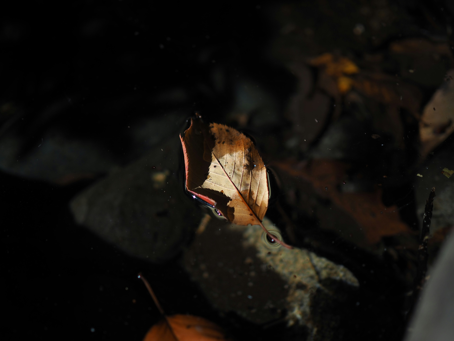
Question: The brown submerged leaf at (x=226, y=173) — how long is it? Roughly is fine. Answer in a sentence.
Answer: I'd put the brown submerged leaf at (x=226, y=173) at 9 centimeters.

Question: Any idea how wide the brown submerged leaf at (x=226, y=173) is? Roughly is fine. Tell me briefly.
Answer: Something like 5 centimeters.

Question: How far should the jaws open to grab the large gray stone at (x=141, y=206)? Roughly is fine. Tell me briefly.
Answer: Maybe 7 centimeters.

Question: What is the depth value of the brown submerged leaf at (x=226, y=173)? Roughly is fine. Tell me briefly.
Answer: Estimated at 18 centimeters.

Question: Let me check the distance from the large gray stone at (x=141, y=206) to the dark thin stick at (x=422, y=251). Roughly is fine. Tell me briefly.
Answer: Just about 19 centimeters.

